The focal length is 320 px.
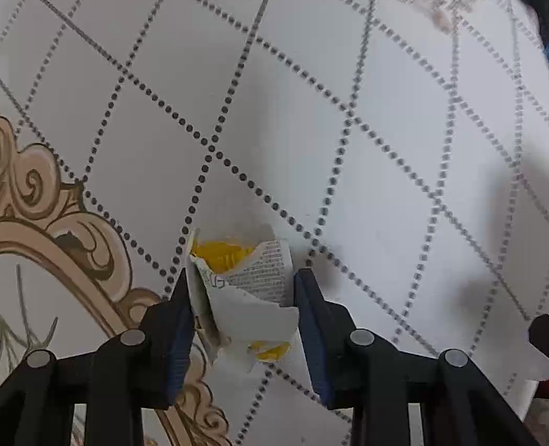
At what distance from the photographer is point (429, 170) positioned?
0.14 metres

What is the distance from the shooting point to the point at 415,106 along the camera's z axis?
0.459 ft

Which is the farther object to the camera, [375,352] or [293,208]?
[293,208]

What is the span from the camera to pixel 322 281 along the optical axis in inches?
5.48

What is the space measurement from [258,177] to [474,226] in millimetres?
115

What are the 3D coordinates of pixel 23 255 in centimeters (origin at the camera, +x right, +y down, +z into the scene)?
(-12.8, 2.0, 12.8)

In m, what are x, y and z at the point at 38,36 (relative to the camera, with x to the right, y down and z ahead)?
(-0.133, -0.104, 0.122)

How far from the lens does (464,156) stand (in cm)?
14.3

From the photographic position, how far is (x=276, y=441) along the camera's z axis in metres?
0.14

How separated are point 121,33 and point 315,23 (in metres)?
0.10

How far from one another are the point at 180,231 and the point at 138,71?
78mm

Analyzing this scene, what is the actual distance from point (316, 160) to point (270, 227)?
35 millimetres

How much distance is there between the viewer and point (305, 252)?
0.14m

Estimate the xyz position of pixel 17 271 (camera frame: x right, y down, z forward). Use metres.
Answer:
(-0.133, 0.030, 0.128)

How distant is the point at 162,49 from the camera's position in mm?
129

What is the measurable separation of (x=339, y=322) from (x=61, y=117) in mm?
152

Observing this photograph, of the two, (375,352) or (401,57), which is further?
(401,57)

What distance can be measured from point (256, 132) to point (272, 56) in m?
0.04

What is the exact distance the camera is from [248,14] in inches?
5.20

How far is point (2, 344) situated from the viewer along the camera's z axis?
0.13 metres

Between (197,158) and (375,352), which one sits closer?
(375,352)
